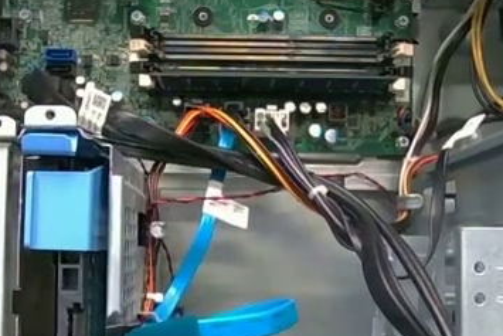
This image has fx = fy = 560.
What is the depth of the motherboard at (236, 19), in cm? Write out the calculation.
Actual size ≈ 24.0 cm
Endpoints: (2, 19), (413, 19)
Size in pixels = 413 - 2 = 411 px
Distance from the camera = focal length · actual size / size in pixels = 560 · 24.0 / 411 = 32.7 cm
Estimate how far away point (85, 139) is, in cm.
19.0
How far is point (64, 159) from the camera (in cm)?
19.4
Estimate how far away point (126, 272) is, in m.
0.213
